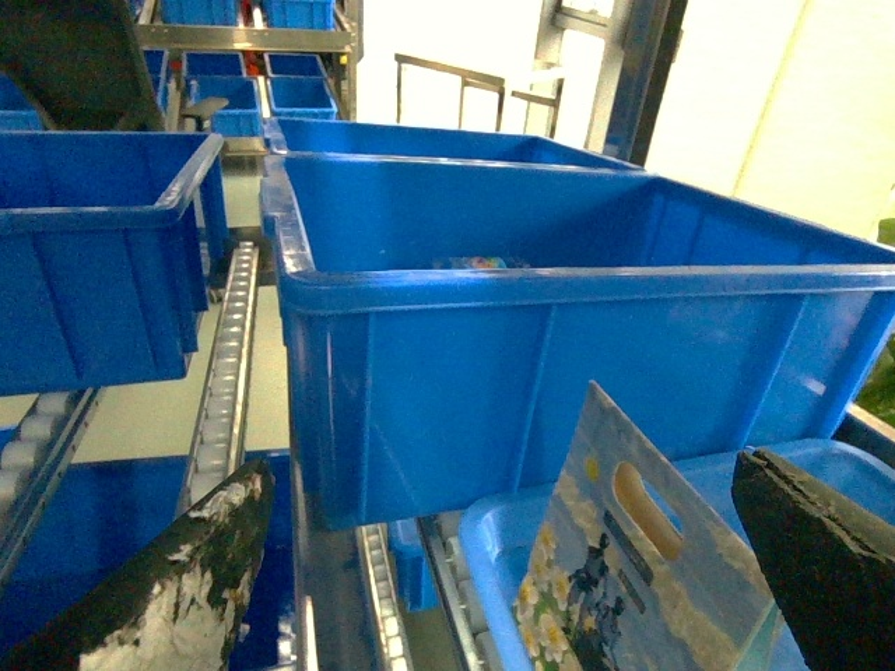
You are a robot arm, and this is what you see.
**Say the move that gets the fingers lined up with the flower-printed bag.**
Shift it 0.062 metres to the right and 0.134 metres down.

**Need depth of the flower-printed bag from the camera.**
Roughly 0.233 metres.

